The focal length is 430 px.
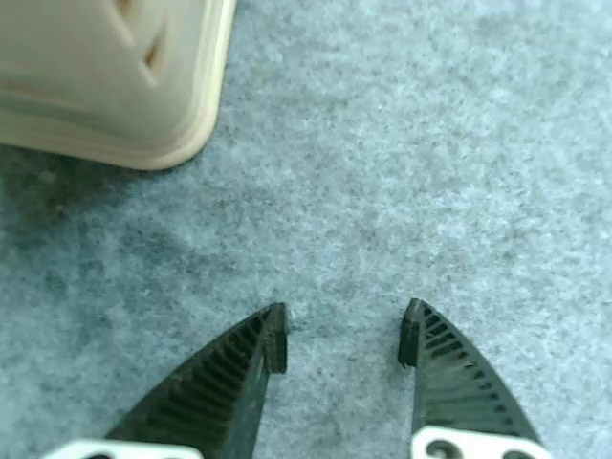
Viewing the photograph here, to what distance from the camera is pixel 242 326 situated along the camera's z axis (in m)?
0.111

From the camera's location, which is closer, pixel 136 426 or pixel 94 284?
pixel 136 426

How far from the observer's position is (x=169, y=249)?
13.7cm

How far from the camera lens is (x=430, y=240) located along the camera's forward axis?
14.1 cm

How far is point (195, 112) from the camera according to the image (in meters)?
0.132

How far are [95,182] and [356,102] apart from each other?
87mm

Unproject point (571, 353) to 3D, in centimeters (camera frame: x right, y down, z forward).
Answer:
(8.3, 4.1, 14.3)

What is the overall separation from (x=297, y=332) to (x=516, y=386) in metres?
0.073

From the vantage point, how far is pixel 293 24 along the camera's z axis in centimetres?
14.2

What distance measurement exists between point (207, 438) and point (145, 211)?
0.081 metres

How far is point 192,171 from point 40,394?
8.3 cm

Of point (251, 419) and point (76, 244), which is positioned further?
point (76, 244)

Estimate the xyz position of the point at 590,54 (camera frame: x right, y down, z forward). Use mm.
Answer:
(93, -60, 148)

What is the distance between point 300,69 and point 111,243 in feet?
0.270

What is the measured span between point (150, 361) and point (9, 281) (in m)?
0.050

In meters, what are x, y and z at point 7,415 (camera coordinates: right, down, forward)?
(-0.096, 0.057, 0.132)

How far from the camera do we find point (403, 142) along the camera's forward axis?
142 mm

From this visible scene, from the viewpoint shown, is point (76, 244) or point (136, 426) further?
point (76, 244)

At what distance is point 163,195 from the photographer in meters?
0.138

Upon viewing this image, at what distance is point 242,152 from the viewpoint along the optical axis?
0.458 ft

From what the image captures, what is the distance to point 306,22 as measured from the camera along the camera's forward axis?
0.142 metres
